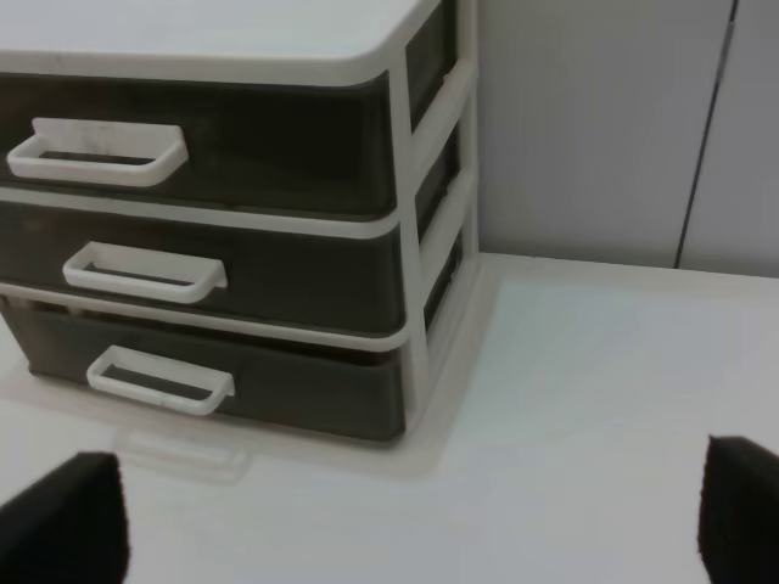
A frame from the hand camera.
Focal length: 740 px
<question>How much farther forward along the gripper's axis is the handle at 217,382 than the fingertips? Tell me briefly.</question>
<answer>Looks like 34.7 centimetres.</answer>
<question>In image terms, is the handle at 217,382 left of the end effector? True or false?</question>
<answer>True.</answer>
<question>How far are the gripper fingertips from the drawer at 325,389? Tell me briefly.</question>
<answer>About 37.4 centimetres straight-line.</answer>
